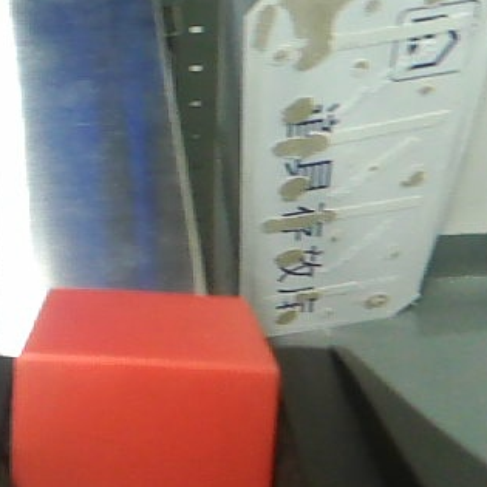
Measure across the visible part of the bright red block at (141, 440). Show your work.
True span ~ 3.3 cm
Opposite edges: (10, 440), (275, 440)
Apparent span = 275 - 10 = 265 px
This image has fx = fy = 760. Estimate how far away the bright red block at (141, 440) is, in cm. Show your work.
Distance from the camera = focal length * true span / apparent span = 760 * 3.3 / 265 = 9.5 cm
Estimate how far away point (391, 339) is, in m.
1.230
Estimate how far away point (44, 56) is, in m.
0.472
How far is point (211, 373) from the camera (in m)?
0.092
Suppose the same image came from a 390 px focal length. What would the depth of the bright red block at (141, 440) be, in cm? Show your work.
Distance from the camera = focal length * true span / apparent span = 390 * 3.3 / 265 = 4.9 cm
